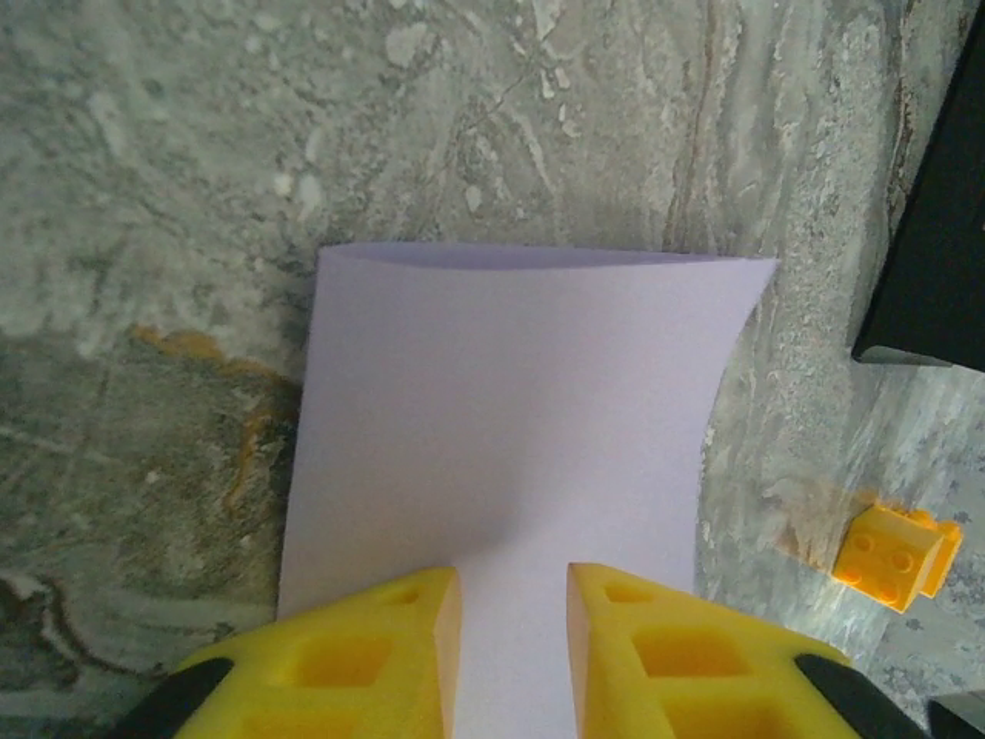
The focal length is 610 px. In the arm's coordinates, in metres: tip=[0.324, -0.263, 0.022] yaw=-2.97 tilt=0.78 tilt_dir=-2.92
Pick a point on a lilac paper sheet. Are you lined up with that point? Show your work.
Lilac paper sheet: at (508, 401)
Spot straight below the gripper: (488, 582)
Offset right in the image ~ 0.003 m
Offset up in the image ~ 0.032 m
Image right, in the arm's axes = (cos(yaw), sin(yaw)) = (cos(-2.97), sin(-2.97)) = (-0.985, -0.171)
Image up, in the arm's axes = (-sin(yaw), cos(yaw)) = (0.171, -0.985)
Move = offset right * image right + offset up * image up = 0.003 * (-0.985, -0.171) + 0.032 * (0.171, -0.985) = (0.003, -0.032) m
Target = tip + move = (0.324, -0.263) + (0.003, -0.032) = (0.327, -0.295) m
Distance to move = sqrt(0.003**2 + (-0.032)**2) = 0.032 m
Lined up (within 0.02 m)? 0.032 >= 0.02, so no
